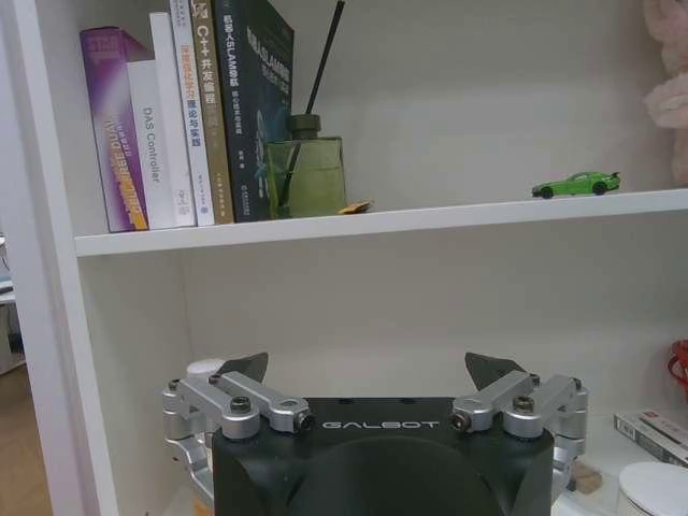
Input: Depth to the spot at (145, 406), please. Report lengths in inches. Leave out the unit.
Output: 19.4
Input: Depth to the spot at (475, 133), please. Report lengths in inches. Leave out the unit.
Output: 23.8
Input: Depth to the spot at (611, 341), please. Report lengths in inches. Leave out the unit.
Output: 25.4
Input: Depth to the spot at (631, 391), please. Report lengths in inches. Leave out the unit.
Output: 25.8
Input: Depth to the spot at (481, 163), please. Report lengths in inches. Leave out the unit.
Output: 24.0
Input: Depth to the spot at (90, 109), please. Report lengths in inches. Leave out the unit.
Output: 16.8
